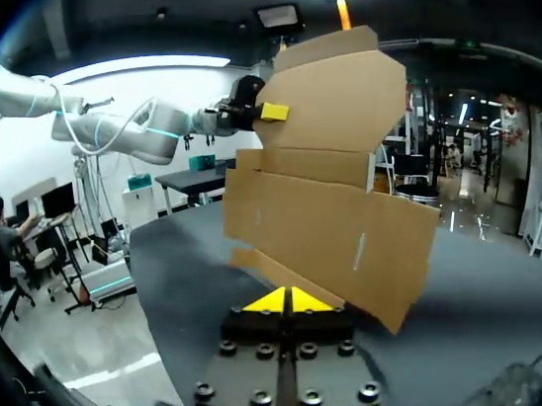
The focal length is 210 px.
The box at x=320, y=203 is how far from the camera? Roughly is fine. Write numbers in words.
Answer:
Twenty-five centimetres.
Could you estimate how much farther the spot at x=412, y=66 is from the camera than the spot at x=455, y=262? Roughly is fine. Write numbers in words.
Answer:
One hundred eighty-three centimetres.
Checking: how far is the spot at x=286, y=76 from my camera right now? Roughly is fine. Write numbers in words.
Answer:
Twenty-nine centimetres.
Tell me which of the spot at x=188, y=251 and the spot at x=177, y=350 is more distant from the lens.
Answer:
The spot at x=188, y=251.
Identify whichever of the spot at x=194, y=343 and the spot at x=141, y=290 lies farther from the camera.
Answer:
The spot at x=141, y=290.
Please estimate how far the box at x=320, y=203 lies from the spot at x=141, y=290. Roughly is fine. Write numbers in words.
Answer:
Thirty-seven centimetres.
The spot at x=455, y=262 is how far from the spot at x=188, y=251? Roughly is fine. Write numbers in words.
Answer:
Sixty-three centimetres.
